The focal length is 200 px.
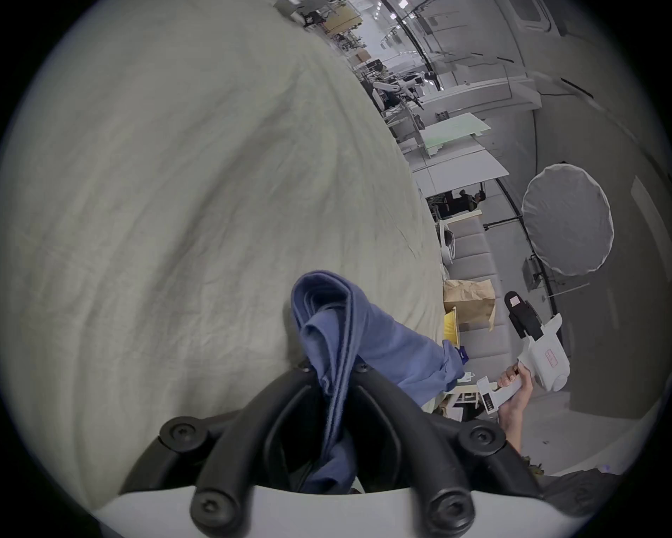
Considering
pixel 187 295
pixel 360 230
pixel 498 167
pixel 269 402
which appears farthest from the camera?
pixel 498 167

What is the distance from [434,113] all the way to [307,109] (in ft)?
19.537

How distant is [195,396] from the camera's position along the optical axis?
0.243 feet

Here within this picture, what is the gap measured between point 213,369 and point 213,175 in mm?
117

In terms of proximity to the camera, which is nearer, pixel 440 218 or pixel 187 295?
pixel 187 295

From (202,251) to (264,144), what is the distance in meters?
0.112

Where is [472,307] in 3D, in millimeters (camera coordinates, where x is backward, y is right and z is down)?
(-748, 606, 171)

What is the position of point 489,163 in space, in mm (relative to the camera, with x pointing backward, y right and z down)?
(-2245, 2404, -1643)

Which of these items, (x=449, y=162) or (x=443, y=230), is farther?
(x=449, y=162)

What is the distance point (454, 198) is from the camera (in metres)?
3.746

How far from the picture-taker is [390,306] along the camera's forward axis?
291mm

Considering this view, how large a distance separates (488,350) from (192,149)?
1.272 m

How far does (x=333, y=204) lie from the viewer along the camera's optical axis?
218 millimetres

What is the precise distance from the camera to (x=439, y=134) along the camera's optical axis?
3053 millimetres

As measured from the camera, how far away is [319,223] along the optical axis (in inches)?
7.49

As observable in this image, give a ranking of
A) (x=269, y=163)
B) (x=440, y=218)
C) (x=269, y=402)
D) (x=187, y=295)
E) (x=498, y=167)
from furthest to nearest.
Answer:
(x=440, y=218) > (x=498, y=167) > (x=269, y=163) > (x=187, y=295) > (x=269, y=402)

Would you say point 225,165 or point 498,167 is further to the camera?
point 498,167

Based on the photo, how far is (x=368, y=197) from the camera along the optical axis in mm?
305

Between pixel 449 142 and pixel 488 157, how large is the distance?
1.146 metres

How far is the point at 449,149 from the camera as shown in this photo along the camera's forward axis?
3.037m

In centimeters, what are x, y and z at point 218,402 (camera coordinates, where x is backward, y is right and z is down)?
(-8.3, -6.6, 7.5)

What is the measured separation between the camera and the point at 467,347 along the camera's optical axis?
0.899 meters

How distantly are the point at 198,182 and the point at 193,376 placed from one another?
0.110 meters
